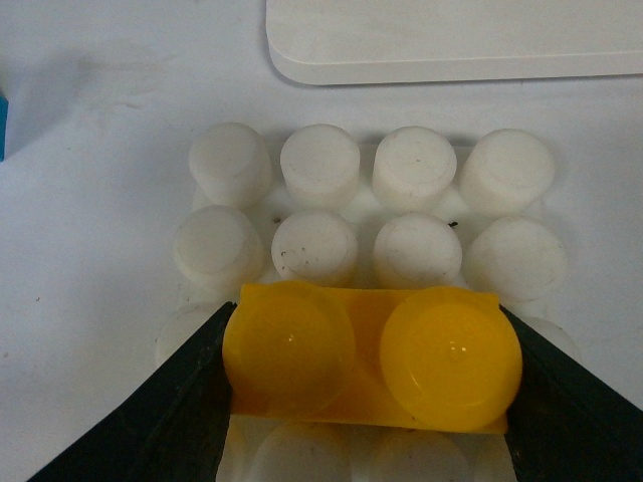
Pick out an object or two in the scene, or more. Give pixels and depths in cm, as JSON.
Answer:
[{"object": "yellow block", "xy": [369, 362], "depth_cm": 8.5}]

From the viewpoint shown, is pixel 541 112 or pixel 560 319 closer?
pixel 560 319

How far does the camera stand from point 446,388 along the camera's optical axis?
0.070 m

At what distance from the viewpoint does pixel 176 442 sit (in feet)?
0.210

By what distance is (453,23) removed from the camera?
0.504 ft

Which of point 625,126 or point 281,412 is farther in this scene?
point 625,126

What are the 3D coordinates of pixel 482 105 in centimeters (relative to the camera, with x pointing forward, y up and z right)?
(15.5, 5.5, 6.3)

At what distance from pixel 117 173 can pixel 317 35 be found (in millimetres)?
94

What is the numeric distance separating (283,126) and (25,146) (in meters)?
0.098

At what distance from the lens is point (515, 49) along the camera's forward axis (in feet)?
0.503

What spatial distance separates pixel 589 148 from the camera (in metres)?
0.147

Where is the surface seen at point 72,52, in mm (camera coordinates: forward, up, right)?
(165, 81, -103)

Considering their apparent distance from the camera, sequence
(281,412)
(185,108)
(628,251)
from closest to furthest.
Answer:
1. (281,412)
2. (628,251)
3. (185,108)

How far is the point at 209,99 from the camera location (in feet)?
0.518

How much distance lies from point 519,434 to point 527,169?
7.4cm

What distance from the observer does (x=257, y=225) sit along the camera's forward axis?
13.3 centimetres

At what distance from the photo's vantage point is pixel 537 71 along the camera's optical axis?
0.510 feet

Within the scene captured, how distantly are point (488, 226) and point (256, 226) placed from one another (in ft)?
0.237
